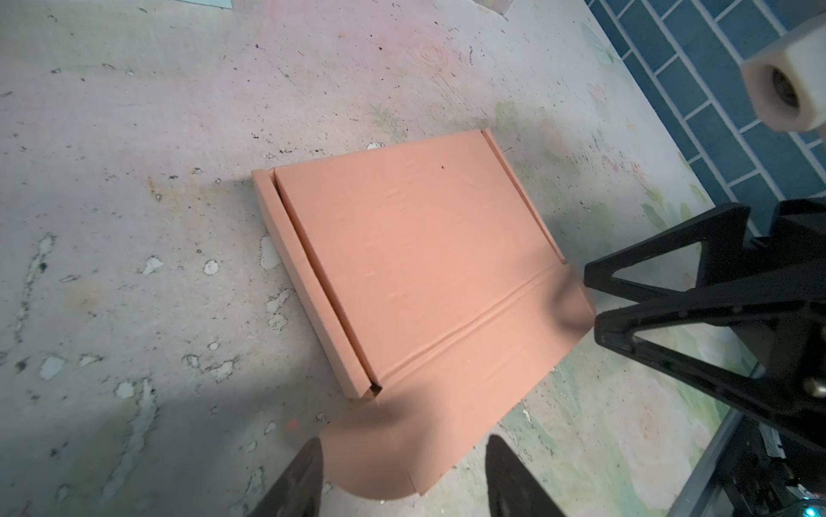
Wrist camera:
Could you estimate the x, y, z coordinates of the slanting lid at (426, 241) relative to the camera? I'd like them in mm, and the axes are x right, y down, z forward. (12, -19, 151)
